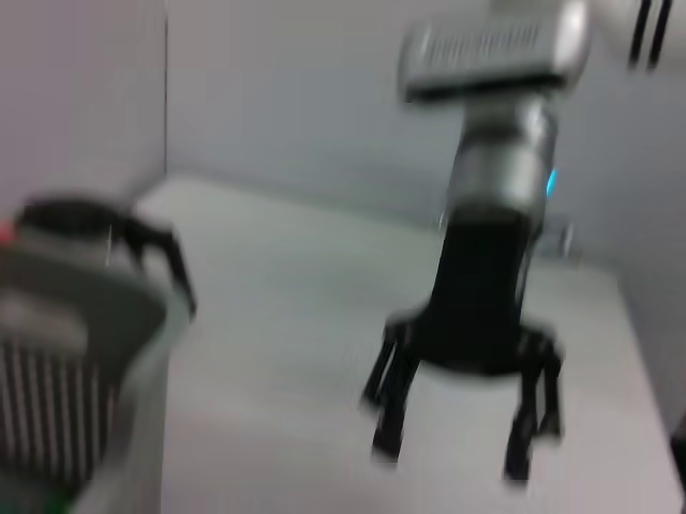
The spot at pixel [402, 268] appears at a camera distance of 750 mm.
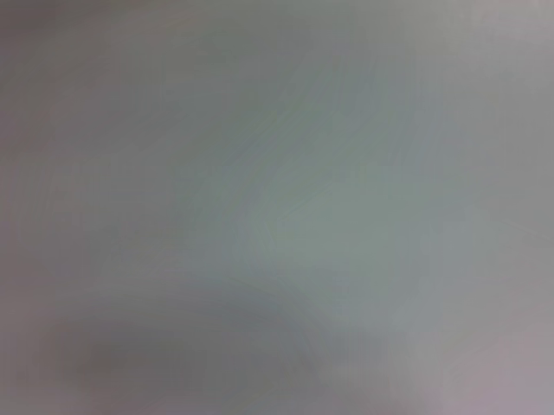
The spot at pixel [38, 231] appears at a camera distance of 204 mm.
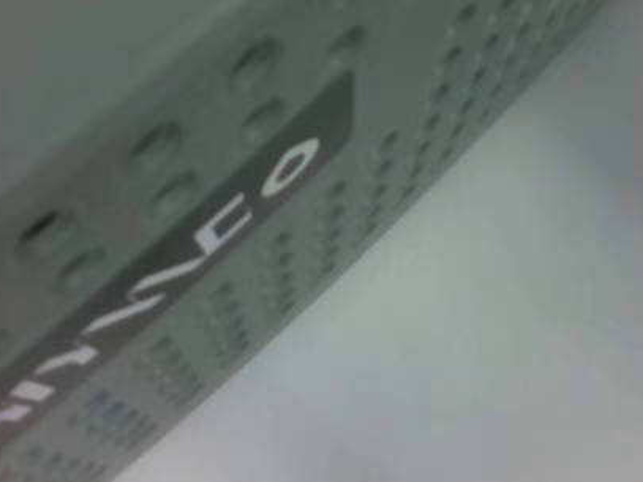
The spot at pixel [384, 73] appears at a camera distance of 104 mm.
